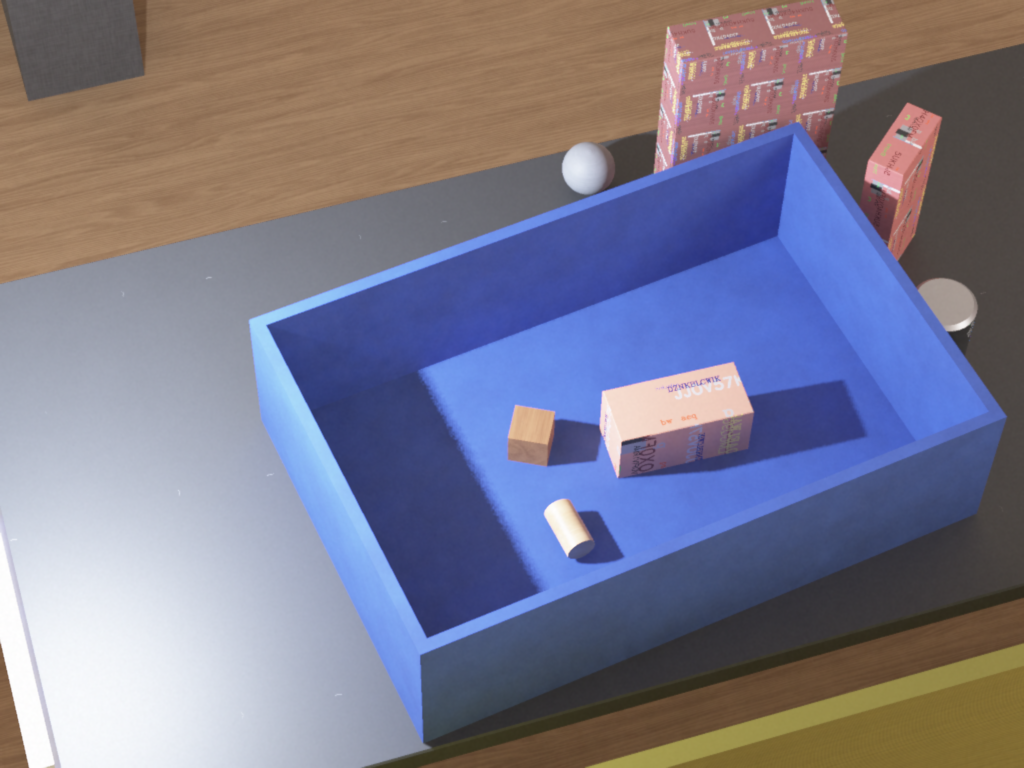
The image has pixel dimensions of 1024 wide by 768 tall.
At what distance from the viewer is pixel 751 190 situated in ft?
8.435

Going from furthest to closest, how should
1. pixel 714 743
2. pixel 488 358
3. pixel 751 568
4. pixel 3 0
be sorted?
pixel 3 0
pixel 488 358
pixel 751 568
pixel 714 743

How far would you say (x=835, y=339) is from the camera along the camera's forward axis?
8.477 ft

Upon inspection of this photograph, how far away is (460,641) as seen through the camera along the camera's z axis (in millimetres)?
2190

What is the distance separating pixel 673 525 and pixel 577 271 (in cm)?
28.6

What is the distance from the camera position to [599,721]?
3334mm

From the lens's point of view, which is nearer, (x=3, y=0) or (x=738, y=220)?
(x=738, y=220)

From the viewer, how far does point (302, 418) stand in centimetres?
231.7

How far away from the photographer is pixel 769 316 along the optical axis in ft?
8.530

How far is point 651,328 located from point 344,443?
34.5 centimetres

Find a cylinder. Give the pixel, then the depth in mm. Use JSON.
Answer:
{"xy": [569, 529], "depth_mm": 2414}

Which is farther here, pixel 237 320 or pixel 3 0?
pixel 3 0

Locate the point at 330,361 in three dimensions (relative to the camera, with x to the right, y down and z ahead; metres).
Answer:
(-0.180, -0.022, 2.473)

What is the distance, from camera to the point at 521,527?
2.448 m

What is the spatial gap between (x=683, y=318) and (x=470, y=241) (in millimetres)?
279

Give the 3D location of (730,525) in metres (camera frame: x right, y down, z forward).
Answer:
(0.198, 0.128, 2.256)

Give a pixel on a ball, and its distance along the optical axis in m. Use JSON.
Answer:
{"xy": [588, 168], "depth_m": 2.651}

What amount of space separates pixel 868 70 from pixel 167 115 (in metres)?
1.123

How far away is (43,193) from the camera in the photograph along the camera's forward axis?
3842 millimetres
